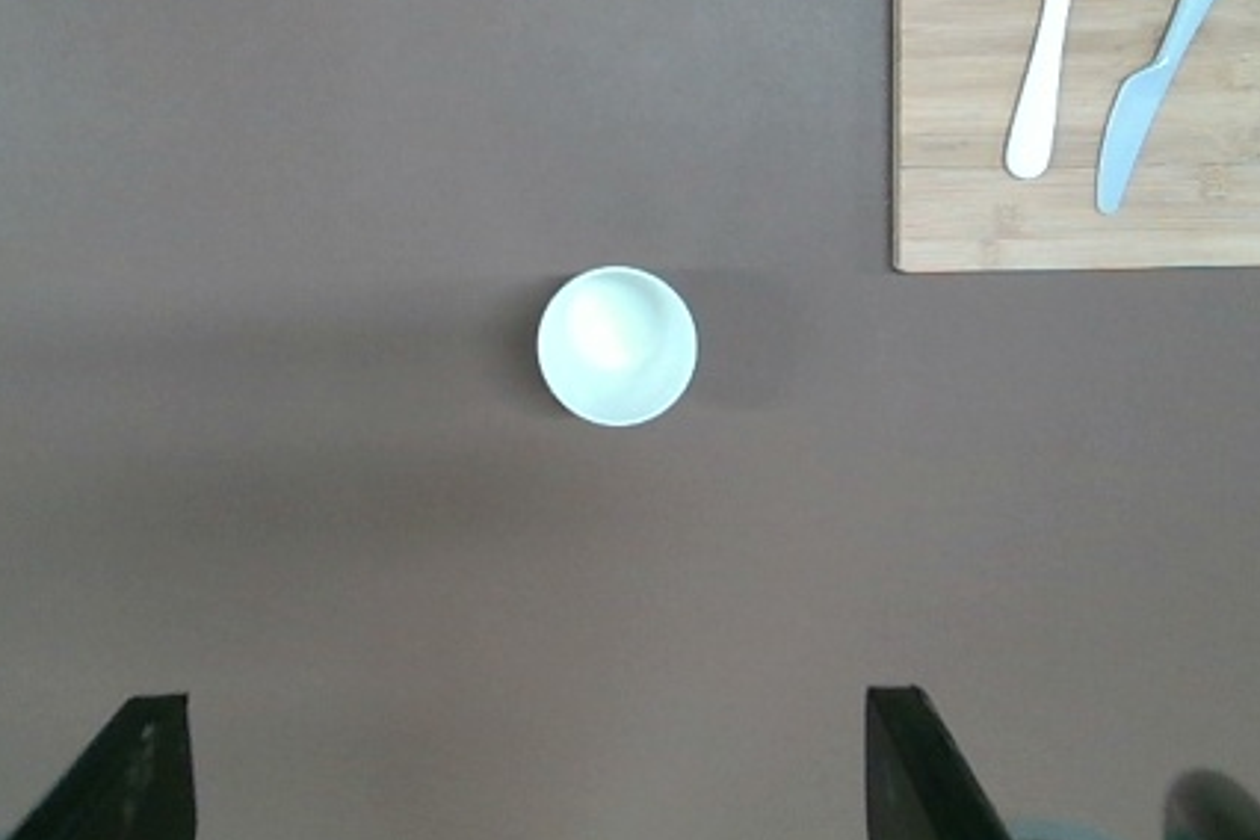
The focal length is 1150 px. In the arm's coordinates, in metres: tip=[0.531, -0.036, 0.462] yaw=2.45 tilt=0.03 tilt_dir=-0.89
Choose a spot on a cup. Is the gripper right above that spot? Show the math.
Cup: pixel (616, 347)
Spot straight below the gripper: (600, 319)
Gap right in the picture ≈ 0.008 m
Gap up in the picture ≈ -0.014 m
Picture right, in the arm's axes = (cos(yaw), sin(yaw)) = (cos(2.45), sin(2.45)) = (-0.770, 0.638)
Picture up, in the arm's axes = (-sin(yaw), cos(yaw)) = (-0.638, -0.770)
Move = gap right × picture right + gap up × picture up = 0.008 × (-0.770, 0.638) + (-0.014) × (-0.638, -0.770) = (0.003, 0.016) m
New position = tip + move = (0.531, -0.036) + (0.003, 0.016) = (0.534, -0.020) m
Distance to move = √(0.003² + 0.016²) = 0.016 m
Lined up (within 0.02 m)? 0.016 < 0.02, so yes
